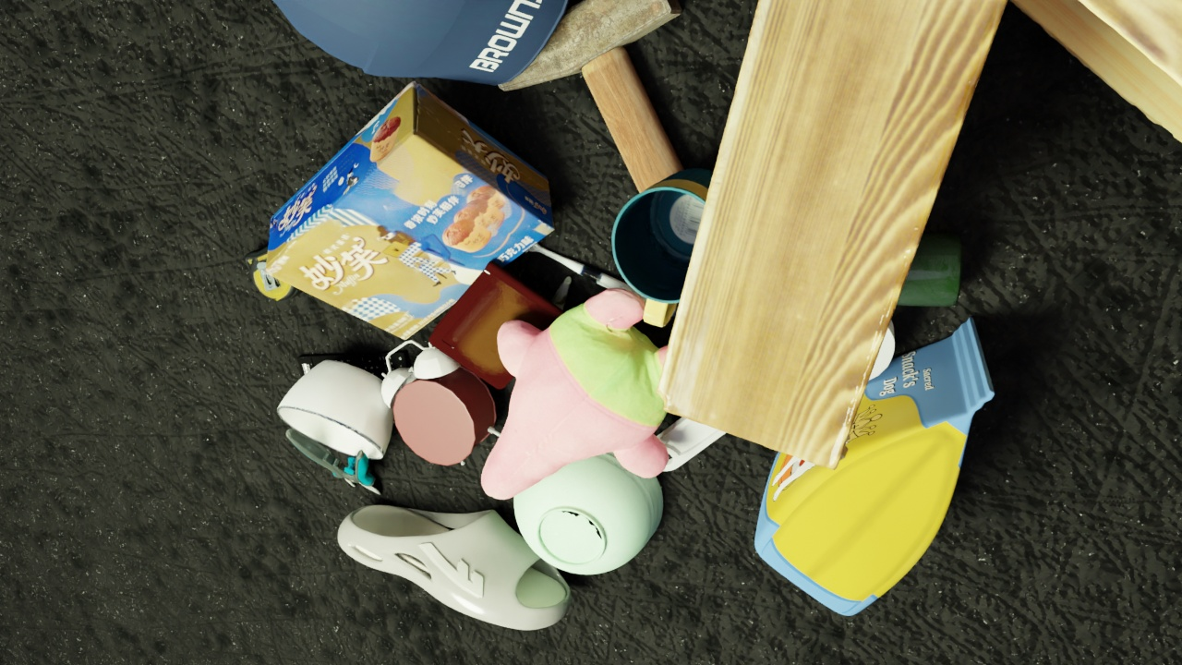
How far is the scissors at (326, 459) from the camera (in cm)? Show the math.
Edge pixels: (286, 430), (380, 494)
True span parallel to the image plane: about 12.1 cm
Span in the image = sqrt((380 - 286)^2 + (494 - 430)^2) = 114 px
Focal length: about 850 px
Distance = focal length * true span / span in the image = 850 * 12.1 / 114 = 90.2 cm
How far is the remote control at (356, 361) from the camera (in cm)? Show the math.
Edge pixels: (296, 358), (410, 363)
True span parallel to the image plane: about 12.1 cm
Span in the image = sqrt((410 - 296)^2 + (363 - 358)^2) = 114 px
Distance = focal length * true span / span in the image = 850 * 12.1 / 114 = 90.2 cm
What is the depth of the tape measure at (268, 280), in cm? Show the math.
Edge pixels: (249, 253), (283, 299)
True span parallel to the image plane: about 6.0 cm
Span in the image = sqrt((283 - 249)^2 + (299 - 253)^2) = 57 px
Distance = focal length * true span / span in the image = 850 * 6.0 / 57 = 89.5 cm
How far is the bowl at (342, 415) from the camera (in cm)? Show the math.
Edge pixels: (284, 395), (388, 446)
True span parallel to the image plane: about 11.8 cm
Span in the image = sqrt((388 - 284)^2 + (446 - 395)^2) = 116 px
Distance = focal length * true span / span in the image = 850 * 11.8 / 116 = 86.5 cm
